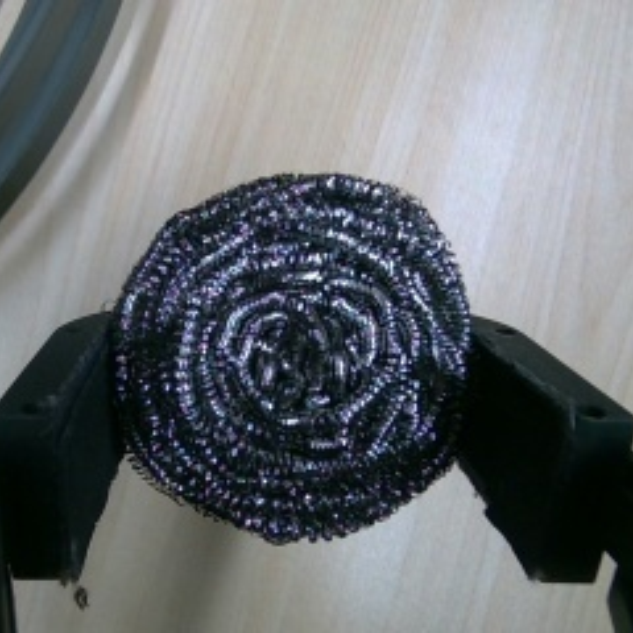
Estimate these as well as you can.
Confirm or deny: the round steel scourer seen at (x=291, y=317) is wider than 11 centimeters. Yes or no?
No.
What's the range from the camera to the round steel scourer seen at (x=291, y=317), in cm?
About 7.0 centimeters.
